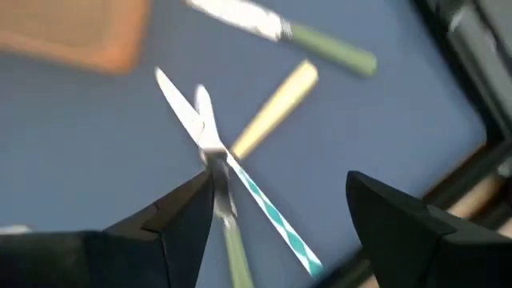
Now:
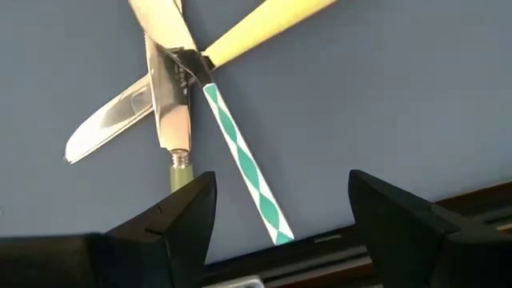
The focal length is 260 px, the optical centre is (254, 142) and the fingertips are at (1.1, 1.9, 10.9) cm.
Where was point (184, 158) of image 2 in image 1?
[232, 220]
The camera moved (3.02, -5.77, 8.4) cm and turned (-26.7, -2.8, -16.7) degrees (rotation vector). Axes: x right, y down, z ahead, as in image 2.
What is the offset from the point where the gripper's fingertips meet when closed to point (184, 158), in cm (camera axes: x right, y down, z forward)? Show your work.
In image 1: (232, 220)
Lens distortion: small
With the camera's turn undone = (232, 220) rotated by (26.7, 2.8, 16.7) degrees = (242, 90)
Parallax in y = 90 − 158 = -68 px
Pixels from centre = 90 − 142 = -52 px
Depth = (focal length × move down − pixels from centre × move ahead) / parallax = (260 × (-5.77) − (-52) × 8.4) / (-68) = (-1500.2 − (-436.8)) / (-68) = -1063.4 / (-68) = 15.6 cm
Right of the camera = (x − centre x) × depth / focal length = (184 − 254) × 15.6 / 260 = -4.2 cm
Down from the camera = (y − centre y) × depth / focal length = (158 − 142) × 15.6 / 260 = 1.0 cm
From the fingertips = (right, down, depth) − fingertips = (-4.2, 1.0, 15.6) − (1.1, 1.9, 10.9) = (-5.3, -0.9, 4.7) cm
Between the fingers? no
